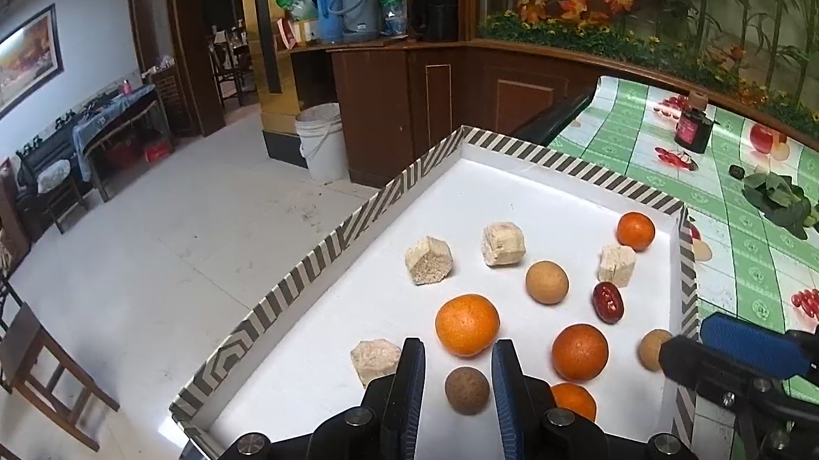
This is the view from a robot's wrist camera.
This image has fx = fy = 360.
From the camera's view, to reach the dark small container at (695,128), which way must the small orange at (468,320) travel horizontally? right
In this photo, which way must the dark small container at (695,128) travel vertically to reach the small orange at (468,320): up or down? down
If a person carried the dark small container at (695,128) to the small orange at (468,320), would they be moving it farther from the camera or closer to the camera? closer
